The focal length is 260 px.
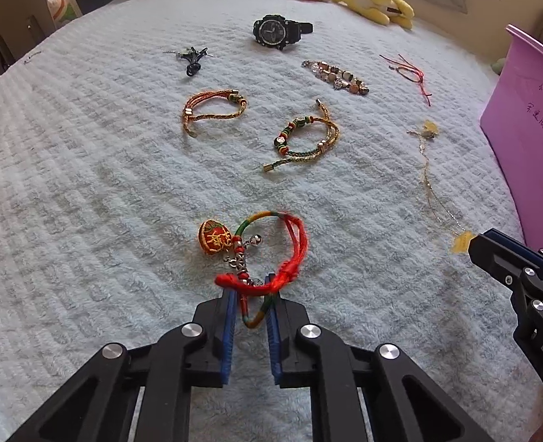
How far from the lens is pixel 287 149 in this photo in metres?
0.186

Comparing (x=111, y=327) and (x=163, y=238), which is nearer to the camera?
(x=111, y=327)

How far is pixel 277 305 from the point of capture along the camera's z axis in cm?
9.5

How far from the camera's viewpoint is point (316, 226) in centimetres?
15.8

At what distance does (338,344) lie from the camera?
0.073m

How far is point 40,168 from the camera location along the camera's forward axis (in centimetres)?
15.5

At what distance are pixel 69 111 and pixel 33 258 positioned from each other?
17.9cm

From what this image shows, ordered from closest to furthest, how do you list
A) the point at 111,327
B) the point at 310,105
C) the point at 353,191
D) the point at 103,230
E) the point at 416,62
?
the point at 111,327, the point at 103,230, the point at 353,191, the point at 310,105, the point at 416,62

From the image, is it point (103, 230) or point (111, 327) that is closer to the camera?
point (111, 327)

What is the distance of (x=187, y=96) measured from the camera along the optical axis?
0.715ft

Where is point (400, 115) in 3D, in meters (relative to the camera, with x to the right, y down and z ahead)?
(0.146, -0.115, 0.246)

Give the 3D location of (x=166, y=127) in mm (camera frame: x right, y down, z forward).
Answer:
(-85, -77, 190)

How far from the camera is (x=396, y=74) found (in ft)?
1.031

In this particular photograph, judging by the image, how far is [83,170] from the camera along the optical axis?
0.524ft

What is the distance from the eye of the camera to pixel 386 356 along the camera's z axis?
66mm

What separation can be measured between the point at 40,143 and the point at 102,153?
0.097 metres

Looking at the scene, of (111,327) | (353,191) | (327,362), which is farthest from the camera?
(353,191)

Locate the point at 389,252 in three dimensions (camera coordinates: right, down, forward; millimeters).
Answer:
(77, 20, 155)

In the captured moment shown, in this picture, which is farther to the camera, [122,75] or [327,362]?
[122,75]

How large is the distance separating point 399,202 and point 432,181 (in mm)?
53

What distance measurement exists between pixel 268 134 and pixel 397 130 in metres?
0.136

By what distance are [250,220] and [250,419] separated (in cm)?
11.1

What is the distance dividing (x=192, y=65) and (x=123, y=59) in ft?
0.414
